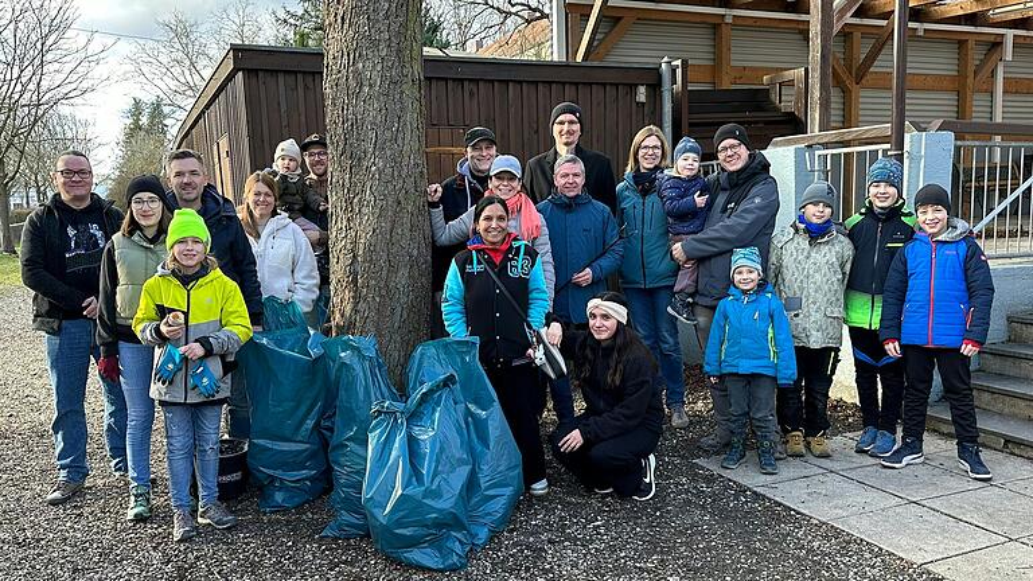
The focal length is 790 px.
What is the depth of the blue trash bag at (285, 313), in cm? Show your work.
Edges: (262, 320), (308, 321)
Physical size ≈ 24.2 cm
Size in pixels = √((308 − 262)² + (321 − 320)²) = 46 px
Distance from the camera = focal length × physical size / size in pixels = 790 × 24.2 / 46 = 415.6 cm
